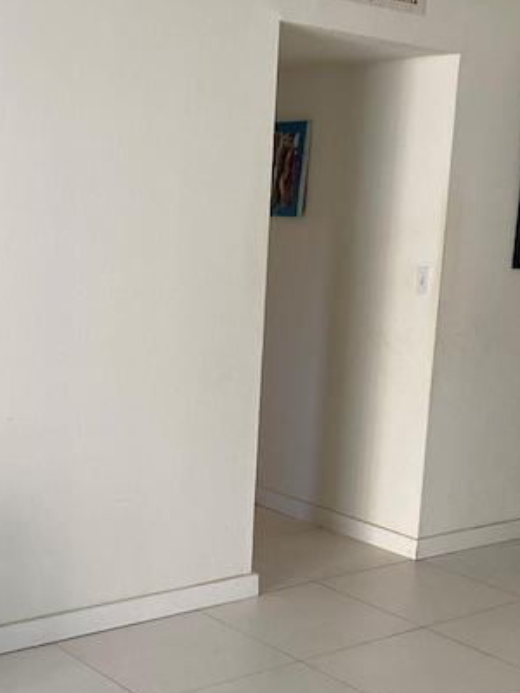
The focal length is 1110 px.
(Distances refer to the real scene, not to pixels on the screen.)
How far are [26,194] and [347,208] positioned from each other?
6.59ft

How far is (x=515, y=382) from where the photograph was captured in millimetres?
5144

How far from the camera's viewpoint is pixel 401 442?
16.2 ft

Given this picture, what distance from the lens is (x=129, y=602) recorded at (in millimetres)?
3921

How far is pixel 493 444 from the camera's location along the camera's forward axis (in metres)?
5.11

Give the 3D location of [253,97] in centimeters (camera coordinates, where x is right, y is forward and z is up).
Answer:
(-2, 403, 86)

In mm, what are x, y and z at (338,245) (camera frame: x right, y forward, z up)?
(364, 5221, 460)

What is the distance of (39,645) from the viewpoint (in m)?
3.68

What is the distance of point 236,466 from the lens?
4182mm

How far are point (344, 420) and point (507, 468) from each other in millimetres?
802

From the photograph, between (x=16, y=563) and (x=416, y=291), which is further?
(x=416, y=291)

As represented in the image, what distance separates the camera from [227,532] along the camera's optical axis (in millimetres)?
4197

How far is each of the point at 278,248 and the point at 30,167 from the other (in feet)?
7.15

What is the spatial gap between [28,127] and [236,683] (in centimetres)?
185

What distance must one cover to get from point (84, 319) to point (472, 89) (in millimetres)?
2045

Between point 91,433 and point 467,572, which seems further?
point 467,572

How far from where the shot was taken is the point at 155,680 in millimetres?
3443

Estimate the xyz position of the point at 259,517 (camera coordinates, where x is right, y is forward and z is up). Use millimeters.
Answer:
(-5, 5557, -866)

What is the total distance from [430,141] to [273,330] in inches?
50.9

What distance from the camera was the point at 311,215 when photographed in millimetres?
5353
